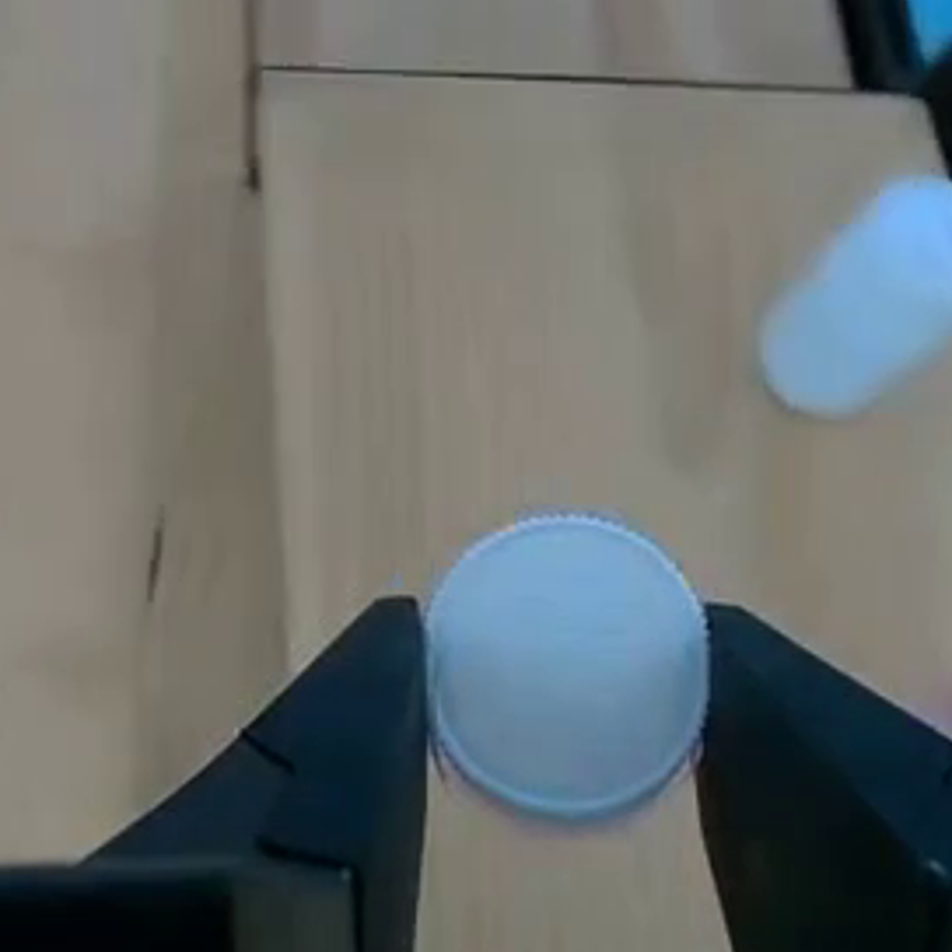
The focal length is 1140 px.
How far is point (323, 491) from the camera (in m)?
0.260
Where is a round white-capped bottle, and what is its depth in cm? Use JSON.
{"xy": [561, 663], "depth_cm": 10.1}
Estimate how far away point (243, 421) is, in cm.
31.1
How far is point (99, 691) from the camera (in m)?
0.279
